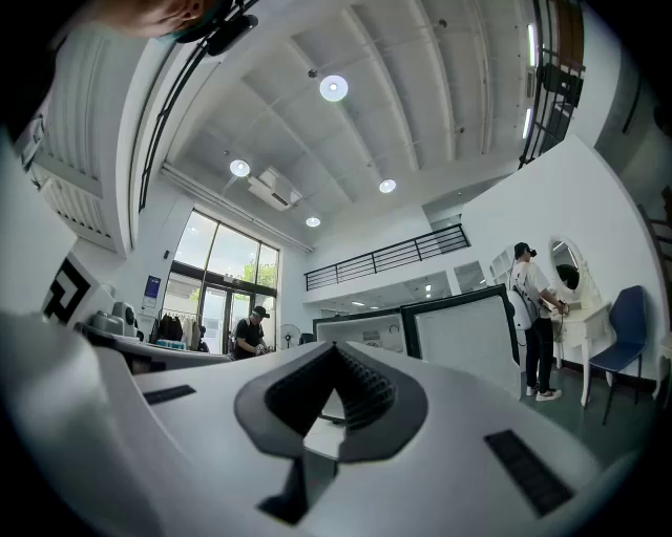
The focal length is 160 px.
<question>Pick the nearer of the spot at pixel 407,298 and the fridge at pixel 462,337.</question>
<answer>The fridge at pixel 462,337.</answer>
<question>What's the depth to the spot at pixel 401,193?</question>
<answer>511.3cm.</answer>
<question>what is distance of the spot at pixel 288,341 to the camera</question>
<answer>375.0cm.</answer>
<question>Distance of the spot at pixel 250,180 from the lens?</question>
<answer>375.4cm.</answer>
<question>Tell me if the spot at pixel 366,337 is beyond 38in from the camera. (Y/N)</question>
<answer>N.</answer>
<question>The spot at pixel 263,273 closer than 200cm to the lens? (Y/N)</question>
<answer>N.</answer>
